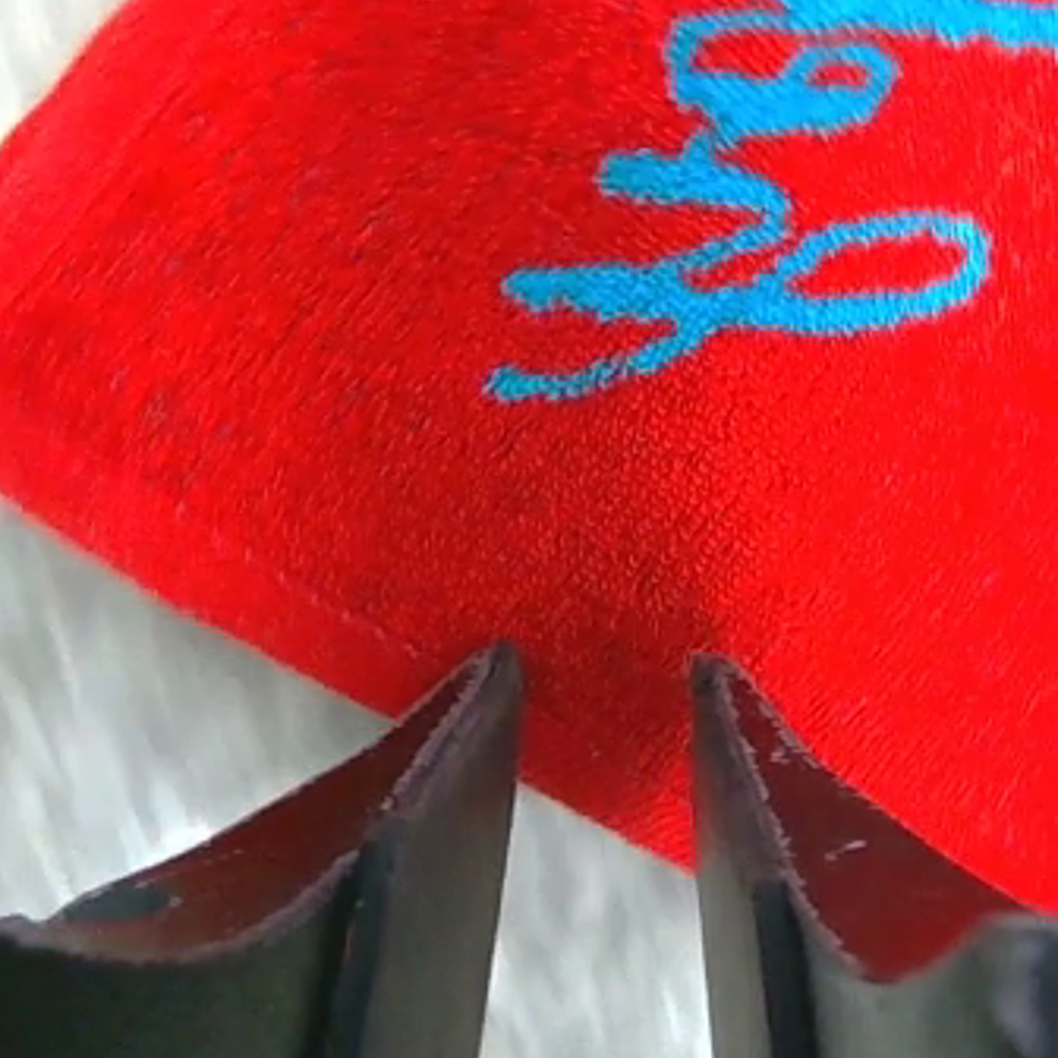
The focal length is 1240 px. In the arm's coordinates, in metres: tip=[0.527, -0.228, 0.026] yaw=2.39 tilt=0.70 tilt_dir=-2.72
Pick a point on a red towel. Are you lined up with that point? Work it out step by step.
Red towel: at (628, 218)
Spot straight below the gripper: (591, 671)
Error right in the picture ≈ 0.004 m
Error up in the picture ≈ 0.054 m
Picture right, in the arm's axes = (cos(yaw), sin(yaw)) = (cos(2.39), sin(2.39)) = (-0.731, 0.683)
Picture up, in the arm's axes = (-sin(yaw), cos(yaw)) = (-0.683, -0.731)
Move = error right · picture right + error up · picture up = 0.004 · (-0.731, 0.683) + 0.054 · (-0.683, -0.731) = (-0.040, -0.037) m
Goal = tip + move = (0.527, -0.228) + (-0.040, -0.037) = (0.487, -0.265) m
Distance to move = √((-0.040)² + (-0.037)²) = 0.054 m
Lined up (within 0.02 m)? 0.054 ≥ 0.02, so no
